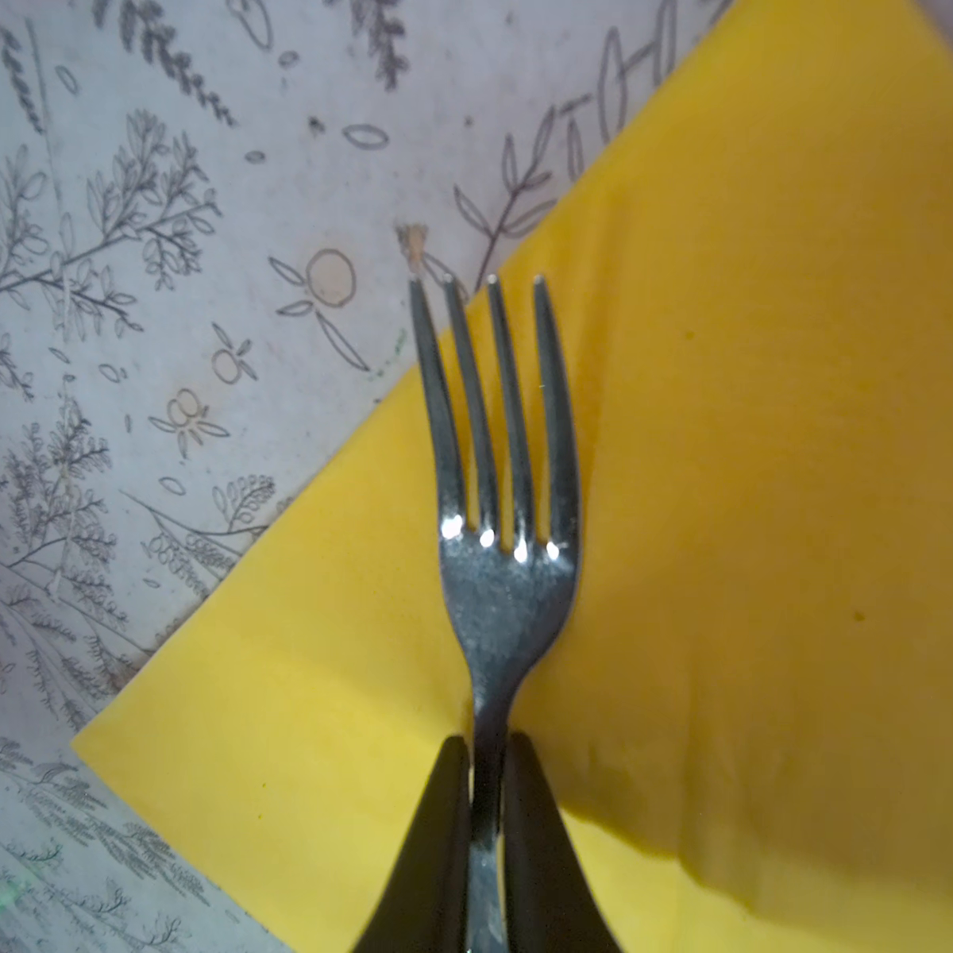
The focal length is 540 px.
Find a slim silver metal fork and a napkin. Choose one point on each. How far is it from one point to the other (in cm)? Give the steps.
Slim silver metal fork: at (507, 593), depth ≈ 8.1 cm
Napkin: at (884, 709), depth ≈ 6.9 cm
Difference across the image ≈ 4.9 cm
Depth difference = 8.1 - 6.9 = 1.2 cm
Total distance = √(difference across the image² + depth difference²) = √(4.9² + 1.2²) = 5.0 cm
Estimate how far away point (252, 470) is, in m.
0.100
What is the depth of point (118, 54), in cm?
8.4
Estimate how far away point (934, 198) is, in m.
0.053
